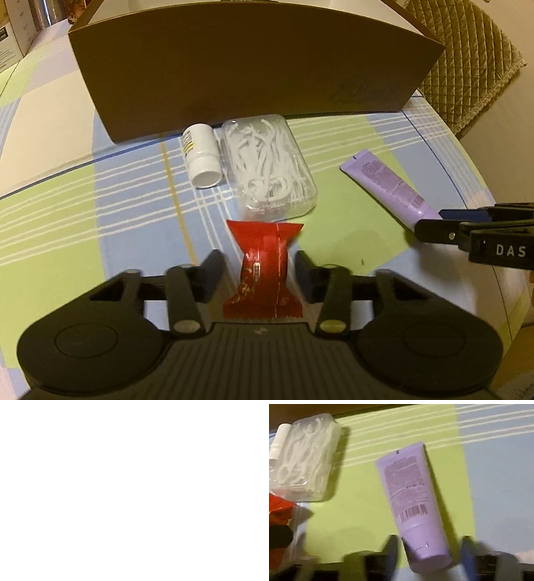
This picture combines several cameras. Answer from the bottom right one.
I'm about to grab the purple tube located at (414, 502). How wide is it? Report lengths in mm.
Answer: Around 29 millimeters across.
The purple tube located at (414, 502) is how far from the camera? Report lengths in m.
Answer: About 0.160 meters.
